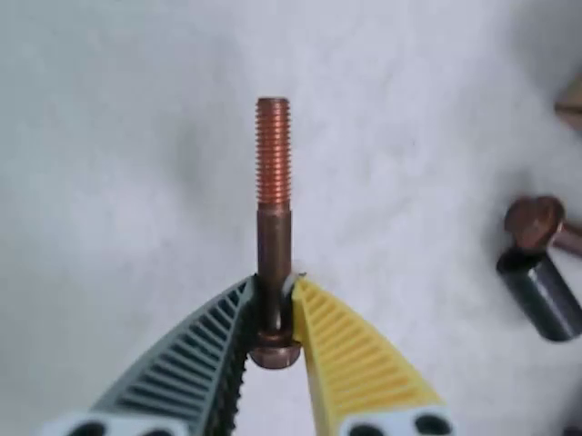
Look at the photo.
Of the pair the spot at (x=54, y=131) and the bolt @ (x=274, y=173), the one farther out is the spot at (x=54, y=131).
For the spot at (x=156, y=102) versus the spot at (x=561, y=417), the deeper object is the spot at (x=561, y=417).
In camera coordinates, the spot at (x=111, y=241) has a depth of 6.3 inches.
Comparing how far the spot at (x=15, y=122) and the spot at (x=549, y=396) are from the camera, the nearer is the spot at (x=15, y=122).
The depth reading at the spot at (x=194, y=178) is 6.1 inches.
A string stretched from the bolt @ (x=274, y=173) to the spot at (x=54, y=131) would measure 3.7 inches.
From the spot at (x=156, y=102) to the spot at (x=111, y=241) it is 2.2 inches.
